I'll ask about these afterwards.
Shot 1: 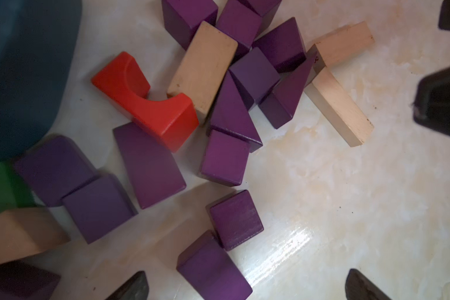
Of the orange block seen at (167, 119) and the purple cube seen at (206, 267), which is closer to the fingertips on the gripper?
the purple cube
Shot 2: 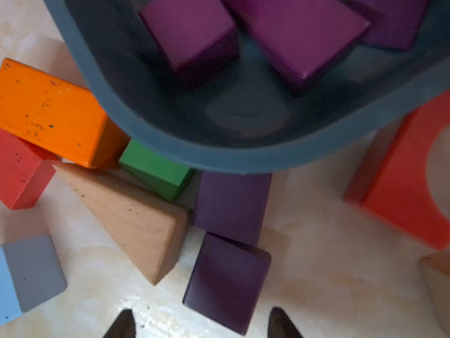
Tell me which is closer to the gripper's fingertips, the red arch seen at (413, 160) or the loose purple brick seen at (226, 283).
the loose purple brick
